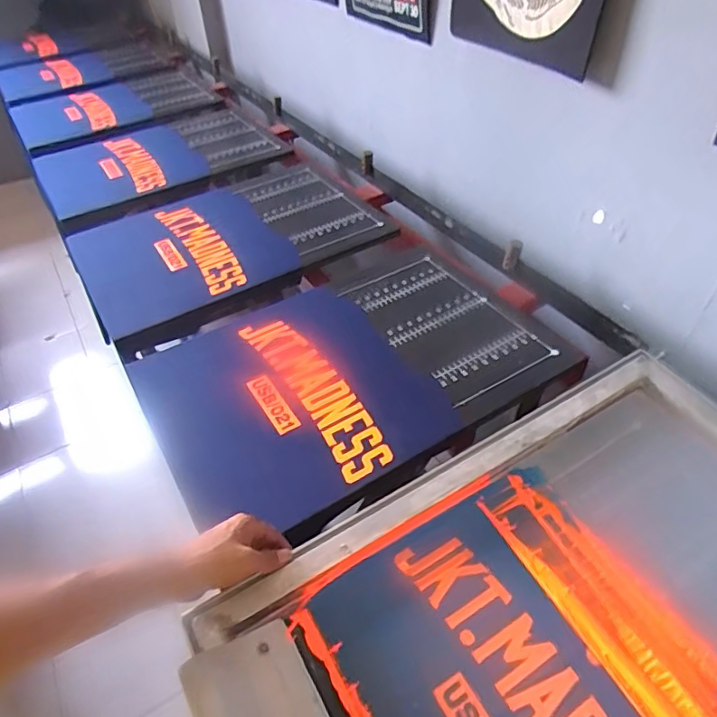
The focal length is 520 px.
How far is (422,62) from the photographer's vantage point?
3.533ft

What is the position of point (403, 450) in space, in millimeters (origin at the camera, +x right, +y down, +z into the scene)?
(59, 121, 692)

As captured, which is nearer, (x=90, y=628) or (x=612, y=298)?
(x=90, y=628)

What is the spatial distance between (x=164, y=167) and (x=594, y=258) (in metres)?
1.064

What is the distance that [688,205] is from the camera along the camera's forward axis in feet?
2.407

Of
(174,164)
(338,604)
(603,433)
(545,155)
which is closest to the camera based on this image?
(338,604)

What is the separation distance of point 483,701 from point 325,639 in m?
0.153

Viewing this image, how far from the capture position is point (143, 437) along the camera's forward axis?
2.256 m

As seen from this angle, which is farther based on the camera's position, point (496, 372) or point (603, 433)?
point (496, 372)

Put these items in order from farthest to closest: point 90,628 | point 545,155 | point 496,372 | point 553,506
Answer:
point 545,155
point 496,372
point 553,506
point 90,628

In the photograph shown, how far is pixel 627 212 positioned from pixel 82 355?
2.017m

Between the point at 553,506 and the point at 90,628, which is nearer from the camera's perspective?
the point at 90,628

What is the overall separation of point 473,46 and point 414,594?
0.895m

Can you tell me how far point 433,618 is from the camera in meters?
0.530

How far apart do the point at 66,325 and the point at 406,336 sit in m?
1.702

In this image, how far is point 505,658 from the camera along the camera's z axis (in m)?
0.507

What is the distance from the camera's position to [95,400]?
220.7 centimetres

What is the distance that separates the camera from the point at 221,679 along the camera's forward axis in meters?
0.443

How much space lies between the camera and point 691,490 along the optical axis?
0.640m

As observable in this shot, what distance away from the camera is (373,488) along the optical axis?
65.4cm

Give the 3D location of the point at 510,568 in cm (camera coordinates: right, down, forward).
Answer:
(16.0, 22.2, 56.2)

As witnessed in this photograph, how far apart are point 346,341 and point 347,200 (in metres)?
0.437

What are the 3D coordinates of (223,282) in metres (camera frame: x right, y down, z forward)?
(-0.251, -0.141, 0.967)
